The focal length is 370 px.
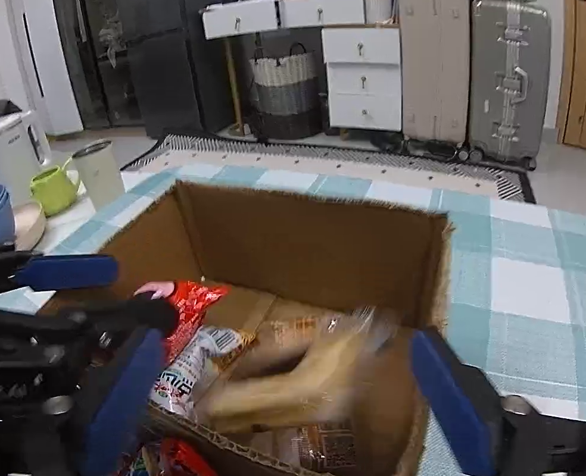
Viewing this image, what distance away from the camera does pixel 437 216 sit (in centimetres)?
20.2

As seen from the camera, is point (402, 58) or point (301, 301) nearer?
point (301, 301)

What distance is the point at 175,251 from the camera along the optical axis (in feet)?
0.959

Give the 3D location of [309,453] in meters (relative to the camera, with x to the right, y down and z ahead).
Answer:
(0.009, 0.112, 0.168)

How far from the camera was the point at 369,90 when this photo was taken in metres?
1.691

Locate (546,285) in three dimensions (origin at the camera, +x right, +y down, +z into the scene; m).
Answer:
(0.246, 0.047, 0.292)

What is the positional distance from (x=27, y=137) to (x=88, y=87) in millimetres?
2375

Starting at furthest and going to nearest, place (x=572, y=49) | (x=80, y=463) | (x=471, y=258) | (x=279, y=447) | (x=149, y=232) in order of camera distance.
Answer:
(x=572, y=49) > (x=471, y=258) > (x=149, y=232) > (x=279, y=447) > (x=80, y=463)

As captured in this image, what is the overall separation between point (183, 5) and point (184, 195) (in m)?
2.076

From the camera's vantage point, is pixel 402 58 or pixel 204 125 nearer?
pixel 402 58

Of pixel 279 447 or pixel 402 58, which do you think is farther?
pixel 402 58

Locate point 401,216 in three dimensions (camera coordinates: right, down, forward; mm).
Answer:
(65, -13, 214)

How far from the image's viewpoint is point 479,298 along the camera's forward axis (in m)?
0.295

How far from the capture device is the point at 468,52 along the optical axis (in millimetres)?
1346

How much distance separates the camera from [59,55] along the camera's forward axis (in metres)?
2.367

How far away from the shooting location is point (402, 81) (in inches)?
62.58

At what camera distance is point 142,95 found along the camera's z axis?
2.321 metres

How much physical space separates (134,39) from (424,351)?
8.718ft

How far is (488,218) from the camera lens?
0.393 m

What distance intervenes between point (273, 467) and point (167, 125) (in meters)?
2.566

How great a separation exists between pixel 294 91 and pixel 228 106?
0.604m

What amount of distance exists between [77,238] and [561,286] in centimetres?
60.2

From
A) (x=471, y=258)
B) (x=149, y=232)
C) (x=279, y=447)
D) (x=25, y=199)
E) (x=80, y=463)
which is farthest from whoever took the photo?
(x=25, y=199)
